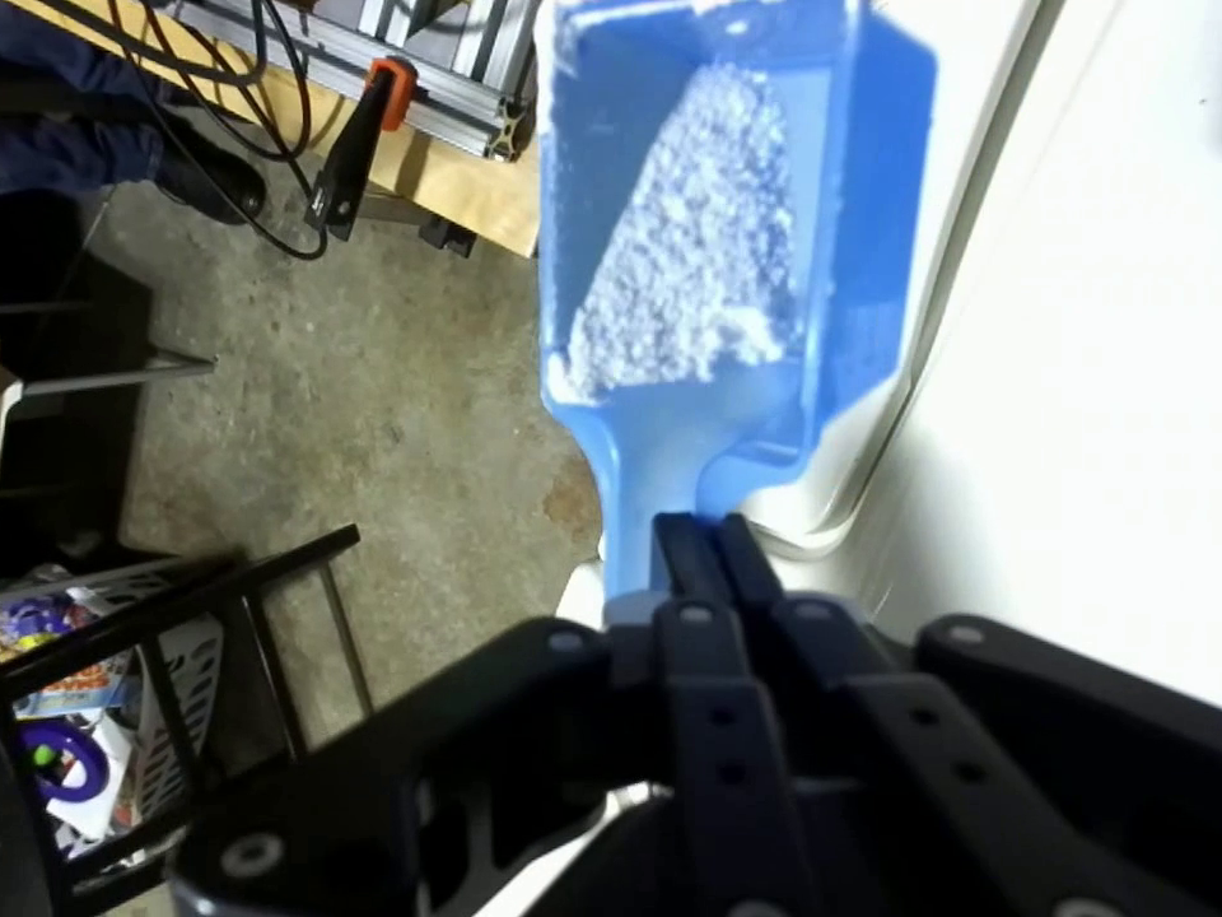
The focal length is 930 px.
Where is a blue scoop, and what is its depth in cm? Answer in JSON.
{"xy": [732, 129], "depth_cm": 16.0}
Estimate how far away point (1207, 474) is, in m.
0.317
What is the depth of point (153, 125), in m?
1.568
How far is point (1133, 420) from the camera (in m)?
0.326
